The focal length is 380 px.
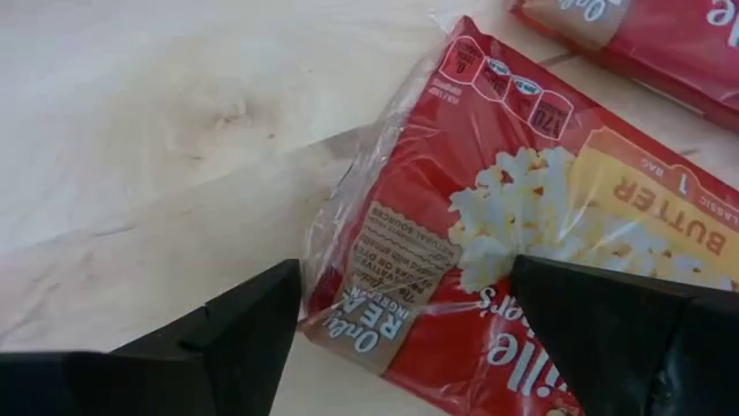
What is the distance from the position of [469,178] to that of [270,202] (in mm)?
60

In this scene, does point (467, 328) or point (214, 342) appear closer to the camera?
point (214, 342)

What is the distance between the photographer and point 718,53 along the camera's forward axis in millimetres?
118

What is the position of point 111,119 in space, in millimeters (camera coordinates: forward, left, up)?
(113, 80, 28)

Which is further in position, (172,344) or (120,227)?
(120,227)

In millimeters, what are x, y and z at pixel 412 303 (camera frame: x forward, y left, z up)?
(104, -11, -26)

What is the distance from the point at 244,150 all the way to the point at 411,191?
5.4cm

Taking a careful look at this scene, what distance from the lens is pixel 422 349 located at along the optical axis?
0.340ft

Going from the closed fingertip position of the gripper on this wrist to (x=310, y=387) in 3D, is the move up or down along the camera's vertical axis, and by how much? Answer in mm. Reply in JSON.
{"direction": "down", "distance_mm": 36}

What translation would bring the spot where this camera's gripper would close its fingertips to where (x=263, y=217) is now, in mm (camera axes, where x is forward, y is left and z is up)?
(6, 44, 17)

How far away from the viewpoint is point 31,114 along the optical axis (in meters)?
0.110

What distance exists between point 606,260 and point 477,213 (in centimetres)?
4.4

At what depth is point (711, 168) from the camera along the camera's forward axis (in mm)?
127

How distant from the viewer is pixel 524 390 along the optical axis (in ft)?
0.343

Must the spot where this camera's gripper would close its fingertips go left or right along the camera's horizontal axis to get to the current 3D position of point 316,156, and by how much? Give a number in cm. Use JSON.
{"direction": "left", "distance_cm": 2.8}

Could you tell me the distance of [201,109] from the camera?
11.6cm

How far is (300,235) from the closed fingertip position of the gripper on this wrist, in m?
0.036

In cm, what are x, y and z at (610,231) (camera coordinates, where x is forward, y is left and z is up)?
(11.3, -7.2, -0.6)

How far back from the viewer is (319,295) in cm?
10.3

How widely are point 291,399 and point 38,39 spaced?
0.439 feet

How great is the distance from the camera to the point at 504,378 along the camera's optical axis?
0.342ft

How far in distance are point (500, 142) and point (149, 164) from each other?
0.350 ft

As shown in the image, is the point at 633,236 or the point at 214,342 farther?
the point at 633,236

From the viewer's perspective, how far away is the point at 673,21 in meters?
0.117

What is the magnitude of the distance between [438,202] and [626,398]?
59 mm
